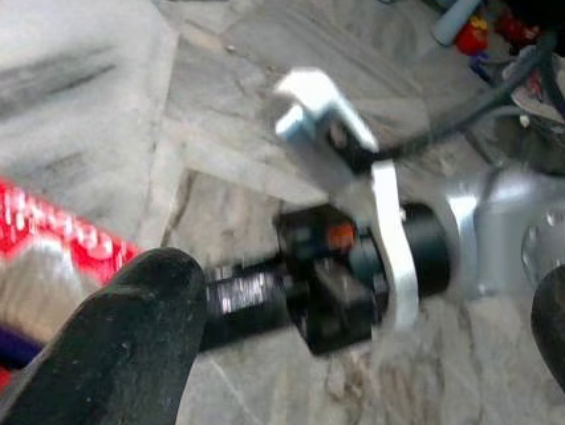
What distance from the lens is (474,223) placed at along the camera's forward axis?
0.23m

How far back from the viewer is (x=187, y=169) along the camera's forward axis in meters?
1.04

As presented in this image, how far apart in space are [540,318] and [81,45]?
3.665ft

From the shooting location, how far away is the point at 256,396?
87.2 cm

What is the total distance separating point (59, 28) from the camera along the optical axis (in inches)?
42.05

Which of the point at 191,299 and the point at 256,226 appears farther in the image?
the point at 256,226

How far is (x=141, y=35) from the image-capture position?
1.16 m

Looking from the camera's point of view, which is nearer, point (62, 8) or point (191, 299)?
point (191, 299)

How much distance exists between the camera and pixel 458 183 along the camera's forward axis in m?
0.24

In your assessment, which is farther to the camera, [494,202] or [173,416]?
[494,202]

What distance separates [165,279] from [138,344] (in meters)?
0.02

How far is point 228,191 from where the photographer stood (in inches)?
41.73

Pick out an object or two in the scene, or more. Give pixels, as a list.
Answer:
- tube (4, 217)

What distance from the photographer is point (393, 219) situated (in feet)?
0.67

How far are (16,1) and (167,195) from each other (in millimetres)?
459

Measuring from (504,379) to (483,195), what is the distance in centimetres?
109.5

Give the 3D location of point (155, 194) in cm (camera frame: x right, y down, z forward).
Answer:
(-22.2, -3.0, 98.1)

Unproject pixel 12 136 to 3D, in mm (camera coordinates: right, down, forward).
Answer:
(-434, -122, 918)
